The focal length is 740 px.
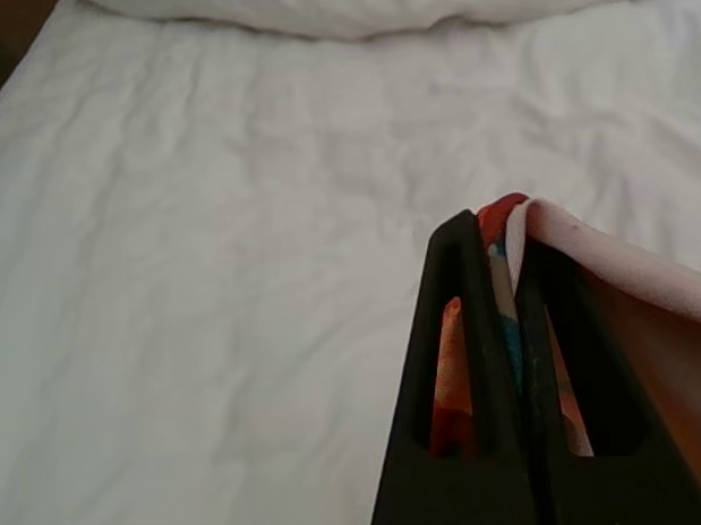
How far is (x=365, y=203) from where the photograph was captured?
1.811 ft

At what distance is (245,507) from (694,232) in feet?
0.981

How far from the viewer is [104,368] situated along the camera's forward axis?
1.627 ft

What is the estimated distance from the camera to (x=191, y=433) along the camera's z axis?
0.433 metres

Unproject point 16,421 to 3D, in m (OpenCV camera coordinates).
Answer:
(-0.205, 0.099, 0.481)

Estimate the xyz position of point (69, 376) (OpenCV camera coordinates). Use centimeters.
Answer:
(-18.0, 7.4, 50.0)

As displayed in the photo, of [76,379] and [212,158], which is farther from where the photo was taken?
[212,158]

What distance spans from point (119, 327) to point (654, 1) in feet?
1.777

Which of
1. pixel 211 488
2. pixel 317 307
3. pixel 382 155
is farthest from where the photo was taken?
pixel 382 155

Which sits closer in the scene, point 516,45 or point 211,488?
point 211,488

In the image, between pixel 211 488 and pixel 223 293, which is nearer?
pixel 211 488

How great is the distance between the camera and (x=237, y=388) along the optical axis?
1.471ft

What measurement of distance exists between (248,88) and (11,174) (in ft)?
0.778

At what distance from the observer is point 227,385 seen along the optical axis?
452mm

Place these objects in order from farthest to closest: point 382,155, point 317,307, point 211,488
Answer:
point 382,155, point 317,307, point 211,488

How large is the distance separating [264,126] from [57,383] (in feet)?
0.958

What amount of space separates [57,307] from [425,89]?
1.136 feet

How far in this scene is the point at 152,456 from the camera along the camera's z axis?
0.429 metres

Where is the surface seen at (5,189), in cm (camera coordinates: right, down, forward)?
(-31.5, -6.7, 71.9)

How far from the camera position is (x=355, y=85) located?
0.696 metres

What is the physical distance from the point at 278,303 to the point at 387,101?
9.68 inches

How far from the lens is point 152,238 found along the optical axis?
0.590m

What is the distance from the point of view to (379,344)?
442mm
